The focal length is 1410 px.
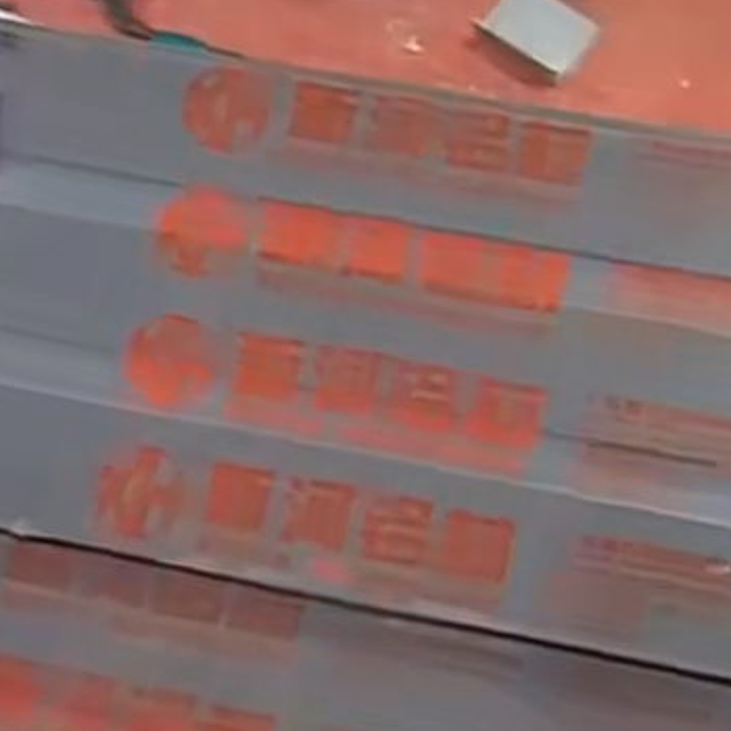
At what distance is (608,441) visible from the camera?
36.2 centimetres

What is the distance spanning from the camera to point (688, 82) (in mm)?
461

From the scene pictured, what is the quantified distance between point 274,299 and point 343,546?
68 millimetres

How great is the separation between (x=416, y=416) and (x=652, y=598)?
0.076m

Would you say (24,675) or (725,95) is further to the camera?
(725,95)

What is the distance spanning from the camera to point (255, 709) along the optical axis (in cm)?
37.3

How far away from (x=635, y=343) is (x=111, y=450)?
14.1 centimetres

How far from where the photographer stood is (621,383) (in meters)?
0.362

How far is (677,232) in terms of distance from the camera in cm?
37.0

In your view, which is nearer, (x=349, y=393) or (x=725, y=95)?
(x=349, y=393)

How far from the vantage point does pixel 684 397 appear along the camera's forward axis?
35.9cm

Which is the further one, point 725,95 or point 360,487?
point 725,95

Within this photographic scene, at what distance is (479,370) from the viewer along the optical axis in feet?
1.213

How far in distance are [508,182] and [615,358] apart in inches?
2.20

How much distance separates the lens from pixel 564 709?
36.3 cm

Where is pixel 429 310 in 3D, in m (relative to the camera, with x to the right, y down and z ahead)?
(0.017, -0.015, 0.375)

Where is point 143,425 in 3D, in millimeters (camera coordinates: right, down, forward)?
(-59, 16, 383)

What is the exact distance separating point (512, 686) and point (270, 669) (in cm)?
6.3

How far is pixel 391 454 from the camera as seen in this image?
37.2 centimetres

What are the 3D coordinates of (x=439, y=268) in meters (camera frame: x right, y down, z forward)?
(0.020, -0.026, 0.375)
